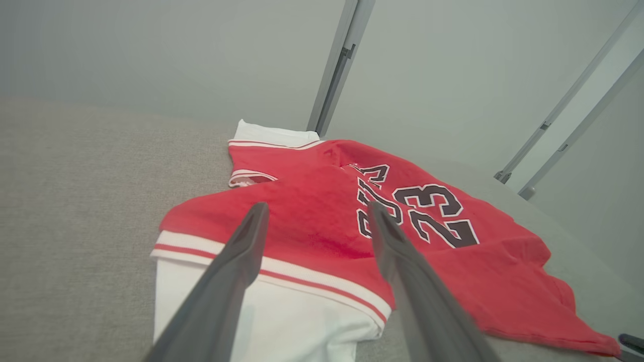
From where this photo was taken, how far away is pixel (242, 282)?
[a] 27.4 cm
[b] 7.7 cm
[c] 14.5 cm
b
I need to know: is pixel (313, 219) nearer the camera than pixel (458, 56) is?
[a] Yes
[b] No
a
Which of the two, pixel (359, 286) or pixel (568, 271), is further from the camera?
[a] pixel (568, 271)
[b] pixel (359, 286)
a
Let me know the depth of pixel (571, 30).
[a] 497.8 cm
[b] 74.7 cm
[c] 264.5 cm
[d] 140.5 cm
b
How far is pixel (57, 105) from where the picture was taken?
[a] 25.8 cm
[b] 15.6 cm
a
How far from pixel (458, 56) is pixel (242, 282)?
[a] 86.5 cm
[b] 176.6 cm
a
